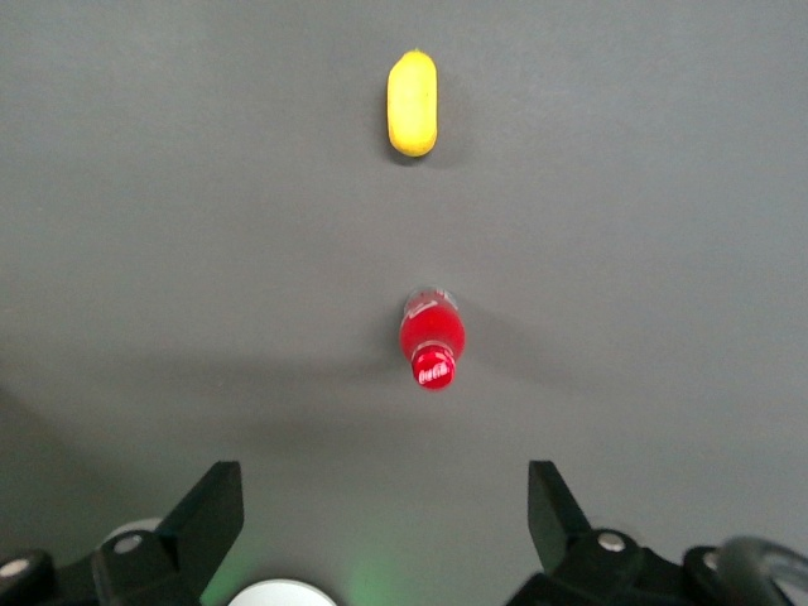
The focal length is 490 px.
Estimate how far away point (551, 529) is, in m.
0.113
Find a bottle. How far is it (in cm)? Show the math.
Position in the image: (433, 333)
Endpoints: (400, 338), (463, 338)
Span in the image = 463 - 400 = 63 px
Physical span ≈ 4.7 cm
Depth = focal length × physical span / span in the image = 490 × 4.7 / 63 = 36.6 cm
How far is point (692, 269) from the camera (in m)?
0.481
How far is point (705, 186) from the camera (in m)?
0.466
